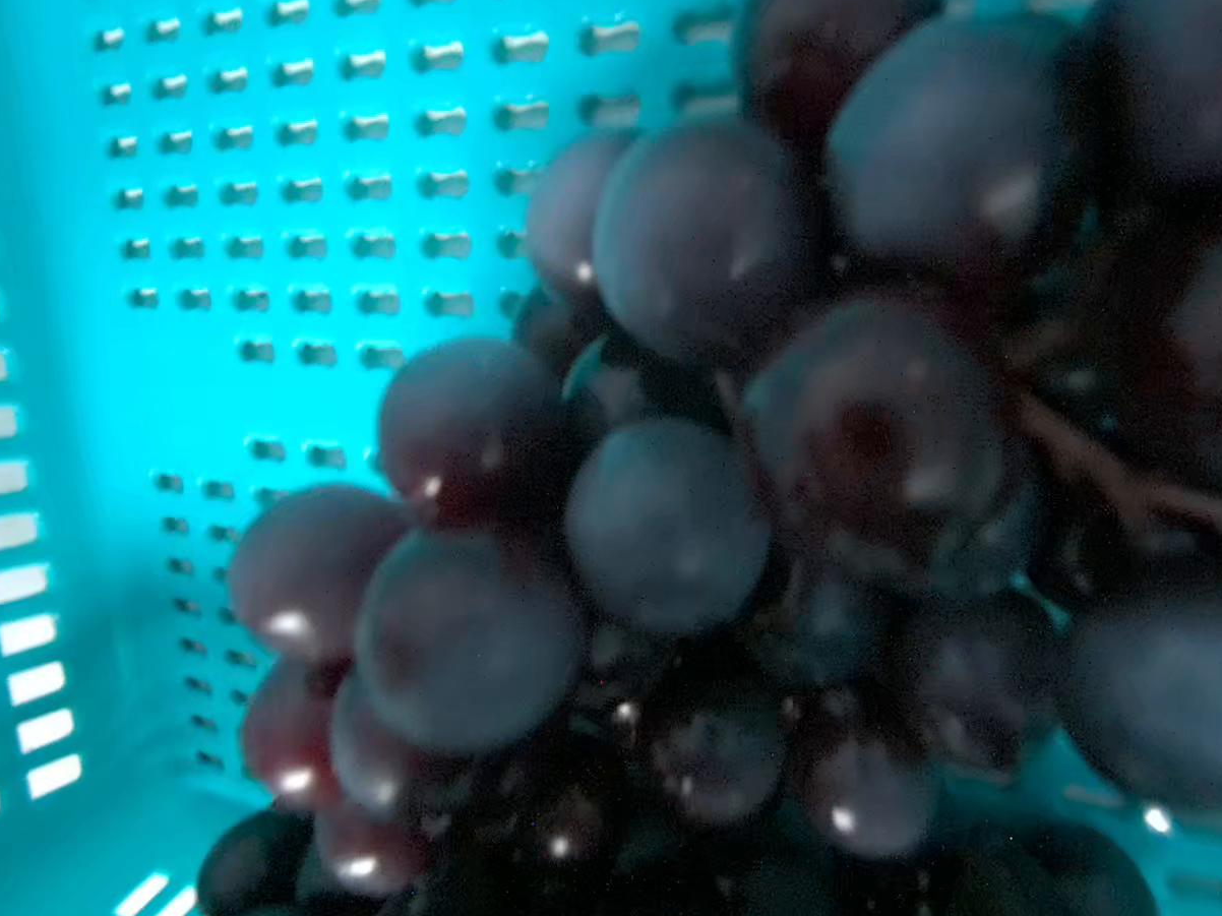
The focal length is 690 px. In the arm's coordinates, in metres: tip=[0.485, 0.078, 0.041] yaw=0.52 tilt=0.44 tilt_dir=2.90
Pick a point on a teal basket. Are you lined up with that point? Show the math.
Teal basket: at (149, 103)
Going straight down, the gripper lands at: (703, 852)
Gap right in the picture ≈ -0.113 m
Gap up in the picture ≈ 0.106 m
Picture right, in the arm's axes = (cos(yaw), sin(yaw)) = (cos(0.52), sin(0.52)) = (0.868, 0.497)
Picture up, in the arm's axes = (-sin(yaw), cos(yaw)) = (-0.497, 0.868)
Move = gap right · picture right + gap up · picture up = -0.113 · (0.868, 0.497) + 0.106 · (-0.497, 0.868) = (-0.151, 0.036) m
Goal = tip + move = (0.485, 0.078) + (-0.151, 0.036) = (0.334, 0.114) m
Distance to move = √((-0.151)² + 0.036²) = 0.155 m
Lined up (within 0.02 m)? 0.155 ≥ 0.02, so no
